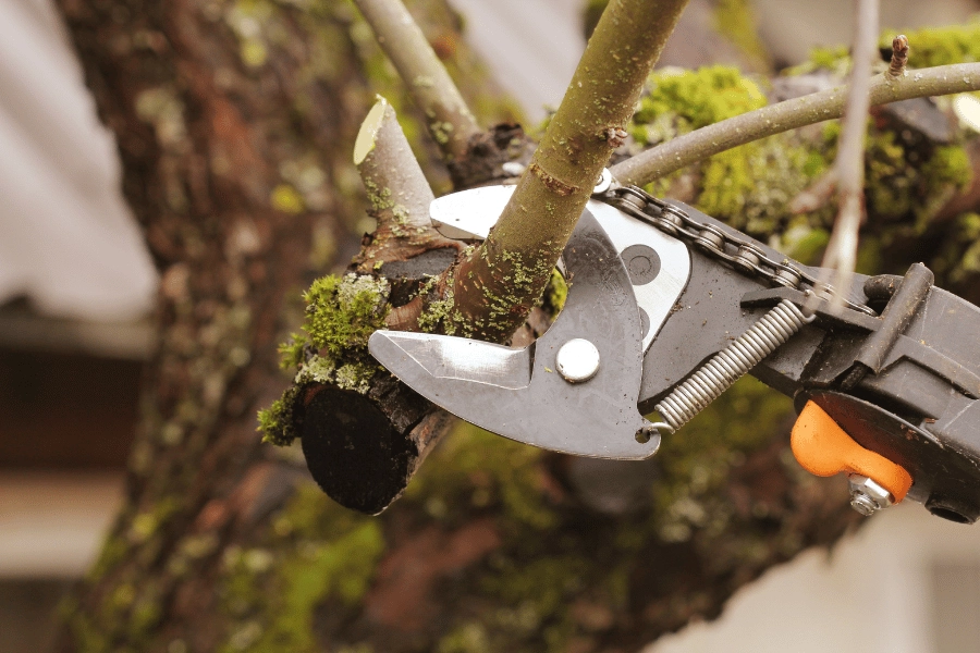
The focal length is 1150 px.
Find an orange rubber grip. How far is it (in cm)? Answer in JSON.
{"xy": [842, 453], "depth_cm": 30.3}
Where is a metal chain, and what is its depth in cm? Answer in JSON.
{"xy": [718, 243], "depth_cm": 31.6}
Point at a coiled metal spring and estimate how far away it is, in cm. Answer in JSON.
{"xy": [730, 365], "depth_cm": 29.9}
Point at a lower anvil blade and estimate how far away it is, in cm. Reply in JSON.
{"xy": [535, 368], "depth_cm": 29.7}
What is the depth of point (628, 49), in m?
0.249
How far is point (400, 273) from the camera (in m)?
0.325
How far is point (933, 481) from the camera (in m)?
0.300
